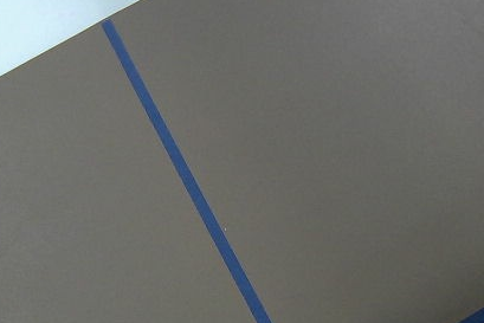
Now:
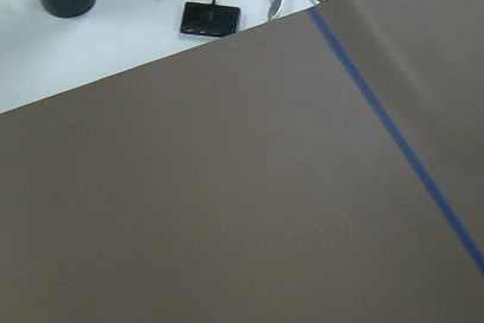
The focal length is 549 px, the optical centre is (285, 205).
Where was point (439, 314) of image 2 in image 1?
out of view
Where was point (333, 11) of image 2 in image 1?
out of view
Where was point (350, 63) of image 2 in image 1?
out of view
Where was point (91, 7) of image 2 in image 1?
out of view
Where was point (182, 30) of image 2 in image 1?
out of view
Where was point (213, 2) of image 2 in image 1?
out of view
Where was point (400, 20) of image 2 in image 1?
out of view
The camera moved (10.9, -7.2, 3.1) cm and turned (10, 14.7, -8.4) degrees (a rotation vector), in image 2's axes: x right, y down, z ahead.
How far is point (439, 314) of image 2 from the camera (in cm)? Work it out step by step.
In image 1: out of view, so can't triangulate
Depth ≈ 49.7 cm
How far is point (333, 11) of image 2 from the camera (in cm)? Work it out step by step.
In image 1: out of view, so can't triangulate
Depth ≈ 63.3 cm
